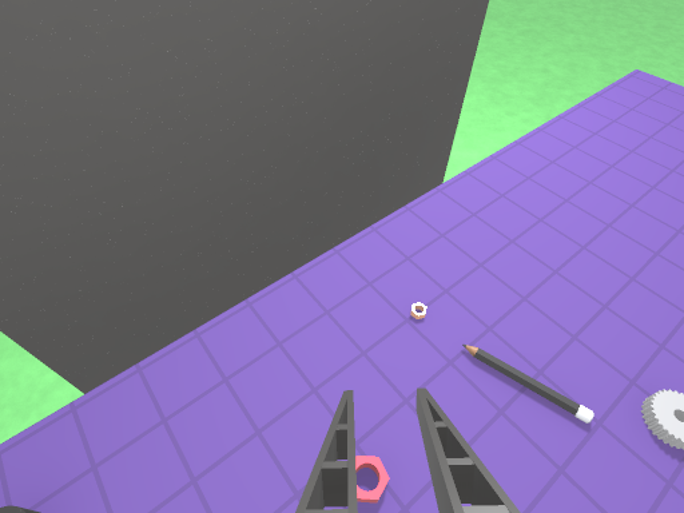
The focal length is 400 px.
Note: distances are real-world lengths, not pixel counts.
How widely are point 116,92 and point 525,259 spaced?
0.52 metres

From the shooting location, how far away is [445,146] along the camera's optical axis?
107.5 centimetres

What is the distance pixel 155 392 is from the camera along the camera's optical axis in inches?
12.40

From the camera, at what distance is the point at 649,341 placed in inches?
13.59

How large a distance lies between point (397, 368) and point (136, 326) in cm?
61.8

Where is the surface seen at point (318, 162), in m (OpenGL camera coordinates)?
(-0.047, 0.190, -0.799)

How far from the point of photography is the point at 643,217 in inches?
17.46

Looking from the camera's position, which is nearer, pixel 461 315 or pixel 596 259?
pixel 461 315

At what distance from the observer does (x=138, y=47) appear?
1.566 ft

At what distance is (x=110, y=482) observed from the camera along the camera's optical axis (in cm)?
27.4

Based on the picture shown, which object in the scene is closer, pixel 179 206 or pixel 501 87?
pixel 179 206

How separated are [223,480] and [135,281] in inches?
20.18

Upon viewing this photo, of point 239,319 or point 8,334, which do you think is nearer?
point 239,319

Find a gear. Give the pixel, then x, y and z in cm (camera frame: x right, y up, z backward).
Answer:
(665, 417), at (23.8, -11.8, -29.1)

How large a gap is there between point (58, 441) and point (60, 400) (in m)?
0.87

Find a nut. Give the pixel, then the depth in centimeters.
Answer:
(380, 473), 26.6 centimeters

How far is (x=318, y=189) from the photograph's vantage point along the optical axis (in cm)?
85.0

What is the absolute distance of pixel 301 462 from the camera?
11.13 inches

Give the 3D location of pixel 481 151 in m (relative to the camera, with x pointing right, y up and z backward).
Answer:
(0.577, 0.433, -1.638)

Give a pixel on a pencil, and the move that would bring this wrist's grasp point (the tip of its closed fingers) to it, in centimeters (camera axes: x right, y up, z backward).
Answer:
(532,384), offset (13.6, -5.5, -18.7)
